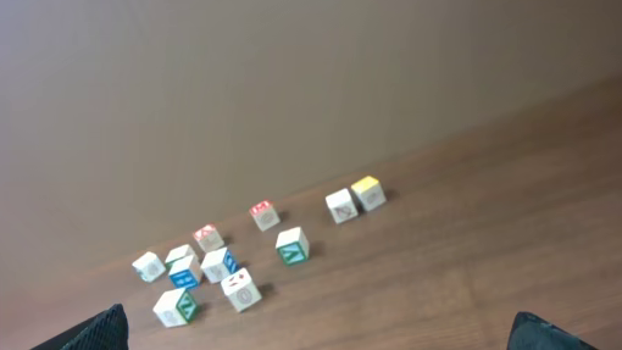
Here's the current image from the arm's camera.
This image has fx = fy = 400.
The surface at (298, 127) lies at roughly 60 centimetres from the camera.
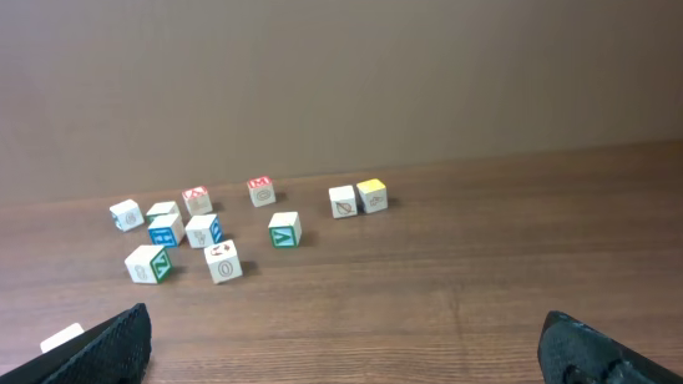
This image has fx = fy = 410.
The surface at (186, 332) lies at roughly 37 centimetres from the camera.
